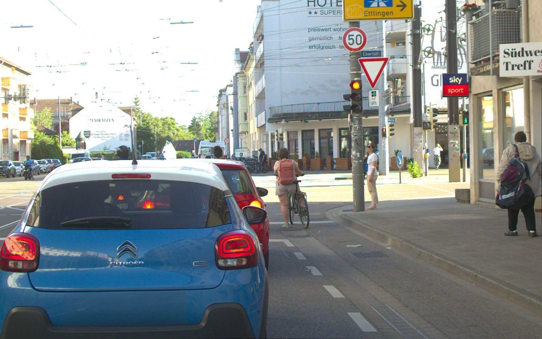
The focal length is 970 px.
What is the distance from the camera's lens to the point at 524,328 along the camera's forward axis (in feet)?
27.2

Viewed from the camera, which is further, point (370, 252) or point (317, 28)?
point (317, 28)

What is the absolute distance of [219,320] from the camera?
18.5ft

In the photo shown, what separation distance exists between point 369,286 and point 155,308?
6.28 metres

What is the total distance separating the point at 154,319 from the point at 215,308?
14.0 inches

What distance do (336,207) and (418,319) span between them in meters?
17.2

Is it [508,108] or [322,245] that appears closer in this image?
[322,245]

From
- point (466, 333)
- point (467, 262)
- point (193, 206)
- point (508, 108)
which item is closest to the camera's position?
point (193, 206)

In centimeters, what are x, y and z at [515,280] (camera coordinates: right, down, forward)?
(266, 123, 1046)

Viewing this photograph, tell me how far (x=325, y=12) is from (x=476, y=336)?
67228 mm

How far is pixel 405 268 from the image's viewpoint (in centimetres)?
1279

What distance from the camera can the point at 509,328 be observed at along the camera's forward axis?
8.27 meters

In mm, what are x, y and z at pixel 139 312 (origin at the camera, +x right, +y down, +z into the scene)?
(-743, 832, 5540)

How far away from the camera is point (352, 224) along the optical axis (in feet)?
67.9

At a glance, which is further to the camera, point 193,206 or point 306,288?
point 306,288

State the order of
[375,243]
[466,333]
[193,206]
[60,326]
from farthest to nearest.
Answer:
1. [375,243]
2. [466,333]
3. [193,206]
4. [60,326]

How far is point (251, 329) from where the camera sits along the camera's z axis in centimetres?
568

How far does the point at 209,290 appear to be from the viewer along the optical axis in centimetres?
561

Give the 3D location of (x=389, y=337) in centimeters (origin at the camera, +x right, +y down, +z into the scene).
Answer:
(101, 143, 812)

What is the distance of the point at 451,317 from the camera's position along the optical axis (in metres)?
9.02

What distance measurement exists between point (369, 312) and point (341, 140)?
6130cm

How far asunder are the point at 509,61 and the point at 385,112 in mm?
46849

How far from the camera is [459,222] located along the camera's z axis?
58.8ft
